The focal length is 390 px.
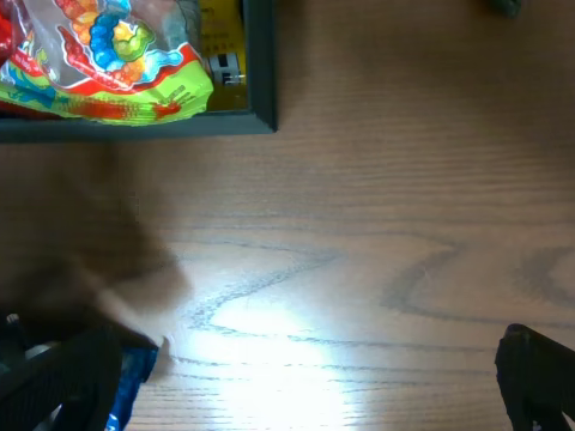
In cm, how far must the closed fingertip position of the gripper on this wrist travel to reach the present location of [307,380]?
20.4

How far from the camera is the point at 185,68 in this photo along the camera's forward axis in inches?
6.86

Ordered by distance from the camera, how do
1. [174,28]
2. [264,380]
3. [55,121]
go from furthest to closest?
[264,380] → [55,121] → [174,28]

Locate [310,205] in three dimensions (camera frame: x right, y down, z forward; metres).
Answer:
(0.017, -0.007, 0.269)

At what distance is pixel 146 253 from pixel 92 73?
0.460 feet

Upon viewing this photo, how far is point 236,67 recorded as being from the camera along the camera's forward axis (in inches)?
10.27

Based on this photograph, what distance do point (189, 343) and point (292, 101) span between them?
0.188m

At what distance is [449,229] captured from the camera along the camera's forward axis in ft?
0.857

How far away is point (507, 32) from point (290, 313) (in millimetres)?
240

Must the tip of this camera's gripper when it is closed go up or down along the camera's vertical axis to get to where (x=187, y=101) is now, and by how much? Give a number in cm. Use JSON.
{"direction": "up", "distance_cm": 8.8}

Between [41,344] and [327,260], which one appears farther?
[41,344]

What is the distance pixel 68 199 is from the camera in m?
0.286

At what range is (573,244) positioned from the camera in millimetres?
254

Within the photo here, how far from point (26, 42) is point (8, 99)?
34mm

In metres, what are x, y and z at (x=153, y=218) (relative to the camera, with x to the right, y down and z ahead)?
(-0.094, 0.002, 0.281)

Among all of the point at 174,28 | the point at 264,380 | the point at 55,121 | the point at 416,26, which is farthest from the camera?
the point at 264,380

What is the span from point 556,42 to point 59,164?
35.1 centimetres

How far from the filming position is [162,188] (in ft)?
0.914

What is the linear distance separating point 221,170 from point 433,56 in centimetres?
16.3

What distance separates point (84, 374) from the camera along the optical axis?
83 mm

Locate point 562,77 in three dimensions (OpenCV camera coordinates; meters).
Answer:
(0.182, -0.092, 0.246)

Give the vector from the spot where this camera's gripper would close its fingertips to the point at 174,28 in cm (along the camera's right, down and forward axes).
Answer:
(-5.6, -12.0, 8.4)

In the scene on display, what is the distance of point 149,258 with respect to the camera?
0.284m

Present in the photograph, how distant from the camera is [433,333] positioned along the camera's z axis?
0.268 metres

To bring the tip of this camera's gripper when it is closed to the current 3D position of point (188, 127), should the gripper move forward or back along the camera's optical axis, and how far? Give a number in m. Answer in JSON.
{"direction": "forward", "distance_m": 0.135}

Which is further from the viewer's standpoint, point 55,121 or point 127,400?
point 127,400
